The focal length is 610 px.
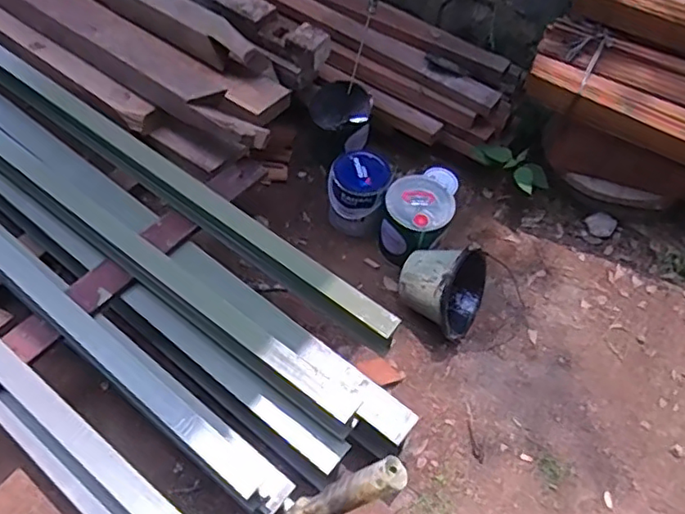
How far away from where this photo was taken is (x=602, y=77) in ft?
5.30

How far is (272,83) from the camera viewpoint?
181.0cm

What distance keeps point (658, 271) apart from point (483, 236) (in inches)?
20.65

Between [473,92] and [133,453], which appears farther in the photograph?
[473,92]

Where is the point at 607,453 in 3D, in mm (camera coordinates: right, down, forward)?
(655, 484, 1487)

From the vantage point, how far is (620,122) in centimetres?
163.2

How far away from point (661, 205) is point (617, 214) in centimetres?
13.7

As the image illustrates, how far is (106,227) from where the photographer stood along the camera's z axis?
1559 mm

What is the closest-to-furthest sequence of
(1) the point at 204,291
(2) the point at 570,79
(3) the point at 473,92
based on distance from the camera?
(1) the point at 204,291 → (2) the point at 570,79 → (3) the point at 473,92

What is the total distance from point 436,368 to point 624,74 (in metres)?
0.93

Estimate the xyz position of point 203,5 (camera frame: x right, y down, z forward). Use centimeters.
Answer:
(-43.5, -78.7, 191.5)

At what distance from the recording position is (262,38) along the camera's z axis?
1877 millimetres

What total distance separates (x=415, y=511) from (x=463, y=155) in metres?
1.08

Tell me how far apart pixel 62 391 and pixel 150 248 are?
1.367ft

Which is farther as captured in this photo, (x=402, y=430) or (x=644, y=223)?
(x=644, y=223)

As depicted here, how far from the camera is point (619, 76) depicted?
5.269 ft

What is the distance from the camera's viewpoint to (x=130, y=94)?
5.578ft

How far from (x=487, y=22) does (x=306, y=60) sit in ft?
2.24

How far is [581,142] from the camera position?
5.717 ft

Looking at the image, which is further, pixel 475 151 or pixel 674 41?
pixel 475 151

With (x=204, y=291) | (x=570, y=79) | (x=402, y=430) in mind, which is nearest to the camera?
(x=402, y=430)

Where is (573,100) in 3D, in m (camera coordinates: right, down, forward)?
(0.631, -0.429, 1.649)

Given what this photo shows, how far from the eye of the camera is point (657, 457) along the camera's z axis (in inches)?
58.40
